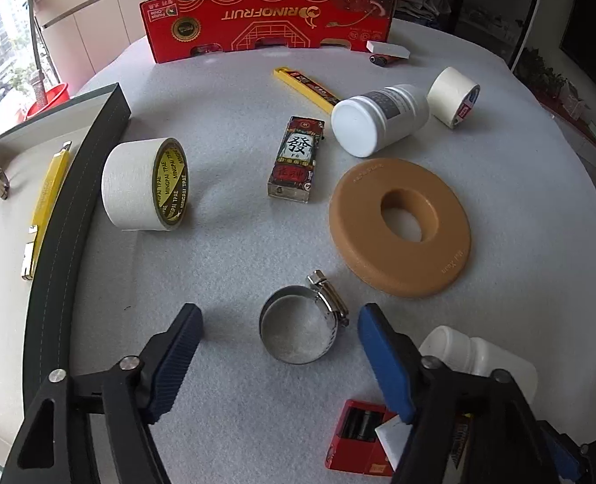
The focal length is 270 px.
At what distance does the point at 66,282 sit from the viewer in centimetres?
10.7

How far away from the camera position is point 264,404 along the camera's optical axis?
0.10 meters

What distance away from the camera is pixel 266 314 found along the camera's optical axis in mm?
122

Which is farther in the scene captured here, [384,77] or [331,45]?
[331,45]

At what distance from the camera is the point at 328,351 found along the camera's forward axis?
4.56 inches

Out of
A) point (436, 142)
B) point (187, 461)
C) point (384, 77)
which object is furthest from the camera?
point (384, 77)

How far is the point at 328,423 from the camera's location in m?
0.10

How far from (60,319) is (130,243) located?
0.06 metres

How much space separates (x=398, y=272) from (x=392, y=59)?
282mm

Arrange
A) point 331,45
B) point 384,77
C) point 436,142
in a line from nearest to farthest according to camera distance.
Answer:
point 436,142 < point 384,77 < point 331,45

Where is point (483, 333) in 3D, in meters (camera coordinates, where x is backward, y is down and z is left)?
(-0.121, 0.051, -0.107)

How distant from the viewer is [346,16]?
0.23 metres

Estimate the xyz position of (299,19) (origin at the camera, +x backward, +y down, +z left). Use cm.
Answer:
(-22.8, -25.0, -0.7)

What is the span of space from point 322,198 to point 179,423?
14.1 centimetres

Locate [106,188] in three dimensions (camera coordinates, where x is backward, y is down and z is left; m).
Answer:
(-0.101, -0.025, 0.089)

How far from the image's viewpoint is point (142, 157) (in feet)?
0.34

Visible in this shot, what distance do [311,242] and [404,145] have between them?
0.11m

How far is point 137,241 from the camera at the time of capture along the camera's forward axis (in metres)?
0.14

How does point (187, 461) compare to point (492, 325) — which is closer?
point (187, 461)

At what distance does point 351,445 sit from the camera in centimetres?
8.7

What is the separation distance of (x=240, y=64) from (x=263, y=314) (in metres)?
0.25

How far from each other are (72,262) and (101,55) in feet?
4.77

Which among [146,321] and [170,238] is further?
[170,238]
